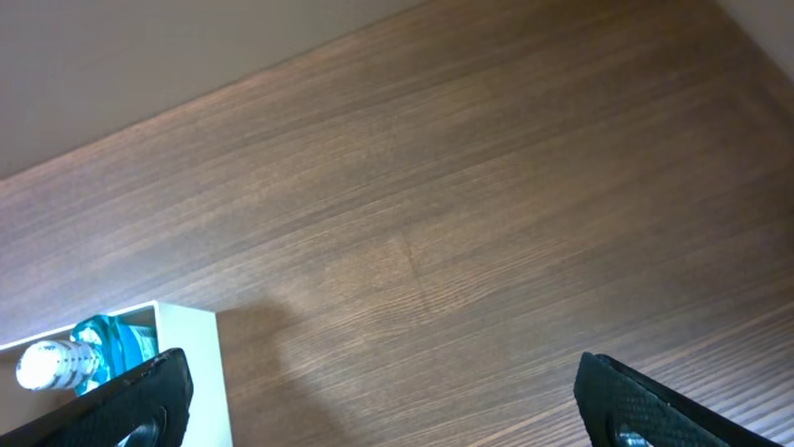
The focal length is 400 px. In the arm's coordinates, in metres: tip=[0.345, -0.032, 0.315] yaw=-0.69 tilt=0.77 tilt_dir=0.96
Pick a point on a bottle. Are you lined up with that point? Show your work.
Bottle: at (112, 345)
Where the gripper would land, going straight down: (417, 364)
Offset right in the image ≈ -0.235 m
Offset up in the image ≈ 0.012 m
Image right, in the arm's axes = (cos(yaw), sin(yaw)) = (cos(-0.69), sin(-0.69)) = (0.771, -0.637)
Image up, in the arm's axes = (-sin(yaw), cos(yaw)) = (0.637, 0.771)
Move = offset right · image right + offset up · image up = -0.235 · (0.771, -0.637) + 0.012 · (0.637, 0.771) = (-0.174, 0.159) m
New position = tip + move = (0.345, -0.032) + (-0.174, 0.159) = (0.171, 0.127) m
Distance to move = √((-0.174)² + 0.159²) = 0.236 m
Lined up (within 0.02 m)? 0.236 ≥ 0.02, so no
